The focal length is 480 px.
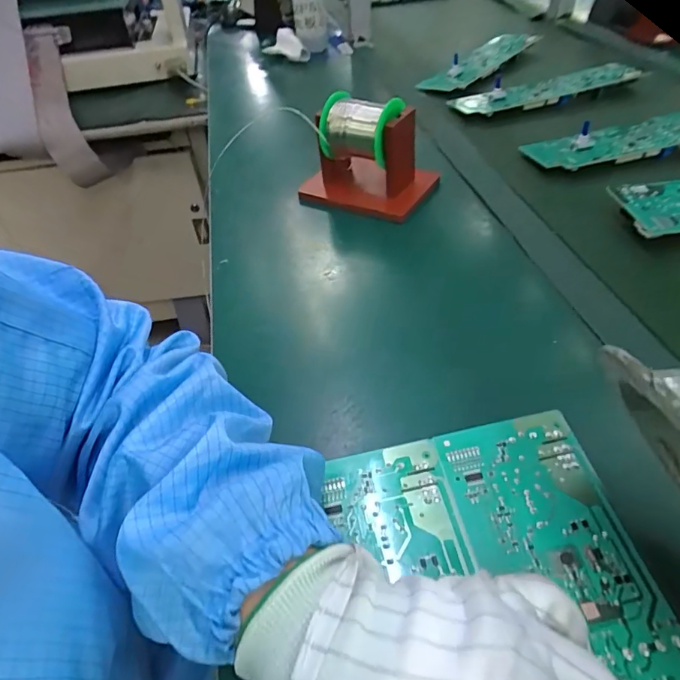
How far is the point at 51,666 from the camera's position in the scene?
16.5cm

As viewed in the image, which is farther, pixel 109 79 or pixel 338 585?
pixel 109 79

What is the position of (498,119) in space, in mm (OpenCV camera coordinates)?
(226, -313, 680)

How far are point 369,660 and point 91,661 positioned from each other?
10.9cm

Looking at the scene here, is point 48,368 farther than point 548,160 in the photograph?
No

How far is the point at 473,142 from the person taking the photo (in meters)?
0.65

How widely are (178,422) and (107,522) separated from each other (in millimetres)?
55

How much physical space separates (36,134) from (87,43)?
0.879 ft

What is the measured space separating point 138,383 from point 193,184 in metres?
1.02

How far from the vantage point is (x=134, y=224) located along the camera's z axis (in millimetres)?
1191

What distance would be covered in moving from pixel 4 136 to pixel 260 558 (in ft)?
3.83

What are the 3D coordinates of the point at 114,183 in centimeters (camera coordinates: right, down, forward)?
(-52.7, -36.6, 111.9)

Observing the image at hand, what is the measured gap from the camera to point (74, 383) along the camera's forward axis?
0.25 metres

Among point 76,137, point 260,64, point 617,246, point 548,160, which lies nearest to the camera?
point 617,246

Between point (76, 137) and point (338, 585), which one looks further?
point (76, 137)

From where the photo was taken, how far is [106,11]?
3.398 ft

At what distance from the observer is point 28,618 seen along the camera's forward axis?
0.546 ft

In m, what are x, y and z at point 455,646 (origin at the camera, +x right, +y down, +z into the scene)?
(0.038, 0.101, 0.157)

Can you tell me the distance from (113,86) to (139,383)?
1.11 metres

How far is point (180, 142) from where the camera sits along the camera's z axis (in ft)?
3.64

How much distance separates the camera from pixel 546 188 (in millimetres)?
524

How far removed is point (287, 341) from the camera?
1.61 meters

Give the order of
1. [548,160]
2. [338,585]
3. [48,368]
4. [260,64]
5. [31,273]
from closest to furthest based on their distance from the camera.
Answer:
[338,585] → [48,368] → [31,273] → [548,160] → [260,64]
